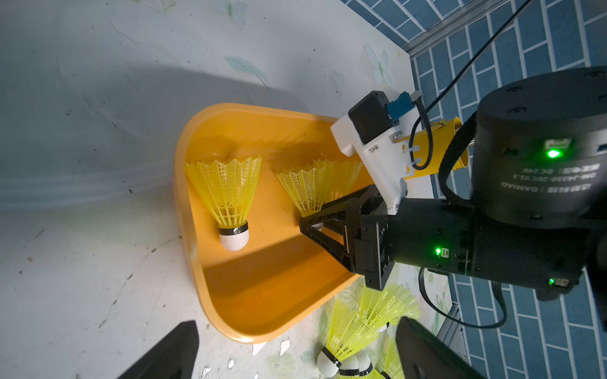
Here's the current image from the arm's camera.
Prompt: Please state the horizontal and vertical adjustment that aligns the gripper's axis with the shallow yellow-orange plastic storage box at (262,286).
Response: left by 3.6 cm, down by 8.6 cm

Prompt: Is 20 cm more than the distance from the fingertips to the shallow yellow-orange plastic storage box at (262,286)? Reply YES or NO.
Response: YES

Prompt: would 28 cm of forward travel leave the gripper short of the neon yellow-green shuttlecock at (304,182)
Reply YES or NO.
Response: NO

